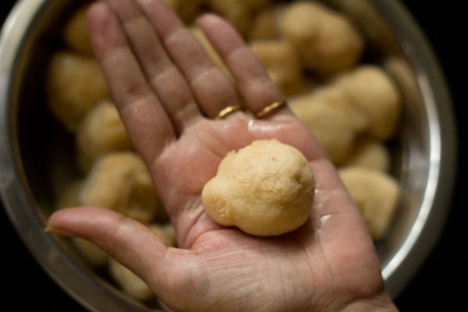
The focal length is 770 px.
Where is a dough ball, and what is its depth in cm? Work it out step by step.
Location: (261, 189)
Edge pixels: (202, 200), (313, 179)
Size in the image = sqrt((313 - 202)**2 + (200 - 179)**2) = 113 px
True size ~ 4.9 cm
Distance from the camera = focal length * true size / size in the image = 770 * 4.9 / 113 = 33.4 cm
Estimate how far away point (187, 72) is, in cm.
38.0
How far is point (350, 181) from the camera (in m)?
0.418
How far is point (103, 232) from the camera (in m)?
0.322
